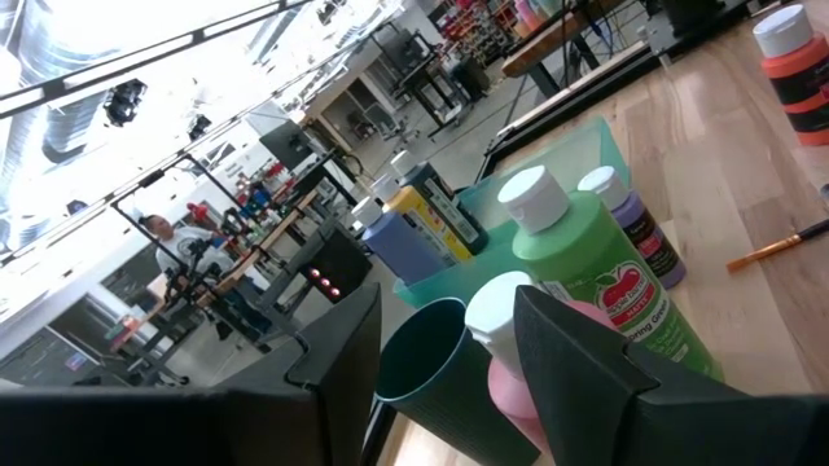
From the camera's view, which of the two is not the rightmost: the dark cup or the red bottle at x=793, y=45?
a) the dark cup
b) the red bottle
a
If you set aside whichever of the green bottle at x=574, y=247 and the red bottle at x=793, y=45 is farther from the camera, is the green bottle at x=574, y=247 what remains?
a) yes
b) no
a
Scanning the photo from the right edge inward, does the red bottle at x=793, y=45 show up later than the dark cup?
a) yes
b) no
b
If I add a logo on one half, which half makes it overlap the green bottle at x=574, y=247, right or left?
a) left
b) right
b
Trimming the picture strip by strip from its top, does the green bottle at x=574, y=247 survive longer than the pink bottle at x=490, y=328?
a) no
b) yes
a
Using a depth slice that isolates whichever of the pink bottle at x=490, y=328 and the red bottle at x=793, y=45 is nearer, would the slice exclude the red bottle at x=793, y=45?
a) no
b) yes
b
